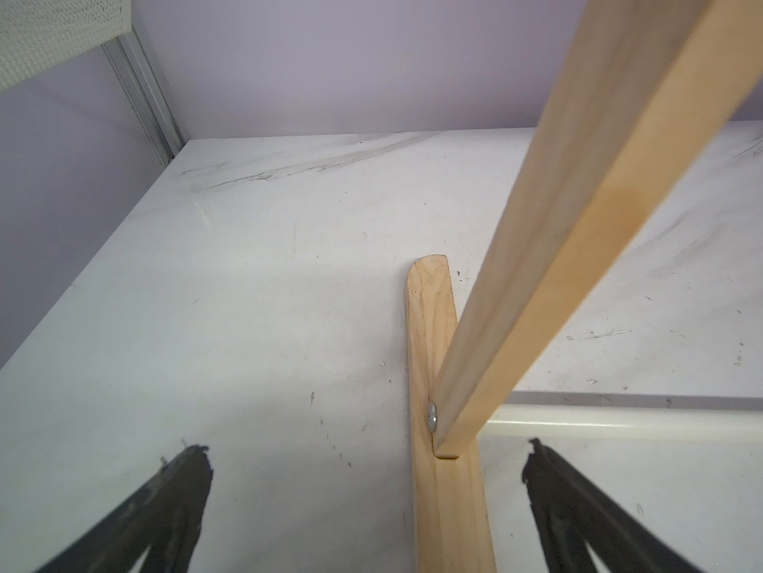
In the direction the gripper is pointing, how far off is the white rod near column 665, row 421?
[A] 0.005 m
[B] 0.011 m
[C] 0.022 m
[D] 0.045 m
[D]
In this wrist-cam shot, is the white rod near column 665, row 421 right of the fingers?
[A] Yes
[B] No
[A]
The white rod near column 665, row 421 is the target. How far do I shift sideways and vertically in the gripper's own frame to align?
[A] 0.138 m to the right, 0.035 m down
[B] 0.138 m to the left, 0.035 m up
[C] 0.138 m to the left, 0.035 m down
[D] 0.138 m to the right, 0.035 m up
[A]
